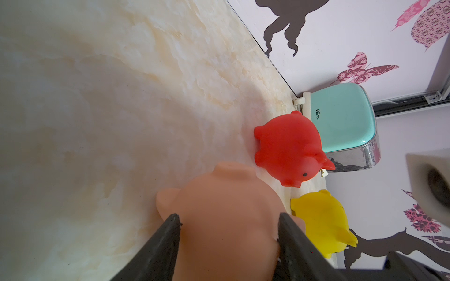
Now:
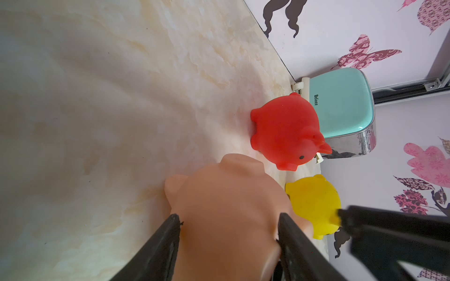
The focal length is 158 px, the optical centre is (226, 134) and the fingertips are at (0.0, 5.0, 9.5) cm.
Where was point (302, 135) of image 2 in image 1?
[304, 153]
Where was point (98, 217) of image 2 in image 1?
[114, 237]
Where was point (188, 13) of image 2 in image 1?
[195, 44]
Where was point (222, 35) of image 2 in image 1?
[226, 60]
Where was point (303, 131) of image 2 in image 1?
[305, 149]
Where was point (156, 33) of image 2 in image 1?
[168, 64]
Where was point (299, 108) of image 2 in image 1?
[300, 126]
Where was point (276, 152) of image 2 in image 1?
[280, 169]
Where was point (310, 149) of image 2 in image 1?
[313, 166]
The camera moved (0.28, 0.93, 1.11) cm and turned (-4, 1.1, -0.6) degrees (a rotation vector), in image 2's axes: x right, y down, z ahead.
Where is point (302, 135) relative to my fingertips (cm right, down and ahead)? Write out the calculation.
Same point in image 1: (304, 153)
Lens distortion: small
With the camera's turn undone = (304, 153) rotated by (4, -1.1, 0.6) degrees = (300, 143)
Shift in y = 143 − 135 = 8 px, too small to triangulate
Depth by eye ≈ 22.4 cm
Right of the camera = (x − centre x) × depth / focal length = (302 − 226) × 22.4 / 158 = 10.8 cm
Down from the camera = (y − centre y) × depth / focal length = (135 − 134) × 22.4 / 158 = 0.1 cm
Offset = (right, down, depth) − fingertips = (10.8, 0.1, 22.4) − (0.0, 5.0, 9.5) = (10.8, -4.9, 12.9) cm
Between the fingers? no
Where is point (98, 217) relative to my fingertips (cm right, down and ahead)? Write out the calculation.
Same point in image 1: (114, 237)
Lens distortion: small
With the camera's turn undone = (114, 237) rotated by (4, -1.1, 0.6) degrees = (113, 222)
Shift in x = 113 − 98 = 15 px
Pixels from centre = 113 − 226 = -113 px
Depth = (focal length × move right − pixels from centre × move ahead) / shift = (158 × 0.28 − (-113) × 1.11) / 15 = (44.24 − (-125.43)) / 15 = 169.67 / 15 = 11.3 cm
Right of the camera ≈ -9.3 cm
Down from the camera ≈ 5.6 cm
Offset = (right, down, depth) − fingertips = (-9.3, 5.6, 11.3) − (0.0, 5.0, 9.5) = (-9.3, 0.6, 1.8) cm
Between the fingers? no
